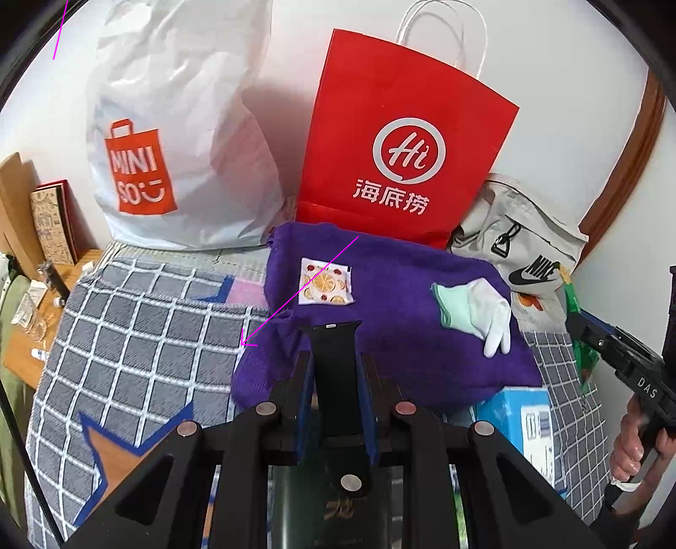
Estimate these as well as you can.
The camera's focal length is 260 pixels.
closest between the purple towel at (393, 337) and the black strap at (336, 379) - The black strap
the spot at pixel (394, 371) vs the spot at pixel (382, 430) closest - The spot at pixel (382, 430)
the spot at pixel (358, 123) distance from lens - 23 centimetres
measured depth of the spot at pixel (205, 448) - 6 centimetres
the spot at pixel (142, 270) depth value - 25 centimetres
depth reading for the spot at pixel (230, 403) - 19 centimetres
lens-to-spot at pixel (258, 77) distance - 25 centimetres
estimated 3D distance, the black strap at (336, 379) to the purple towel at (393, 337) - 18 centimetres
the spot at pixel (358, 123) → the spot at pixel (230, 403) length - 30 centimetres
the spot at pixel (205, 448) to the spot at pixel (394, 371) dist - 22 centimetres
